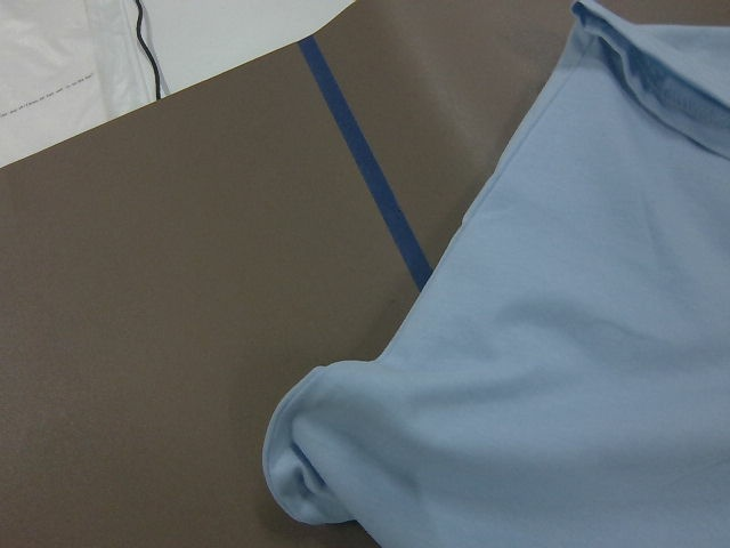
sensor-to-point at (x=236, y=481) distance (inches) = 9.3
direct distance the point at (x=317, y=325)–the point at (x=473, y=356) (inches) = 3.0
the point at (x=330, y=338) ↔ the point at (x=530, y=381) distance (inches) = 3.7
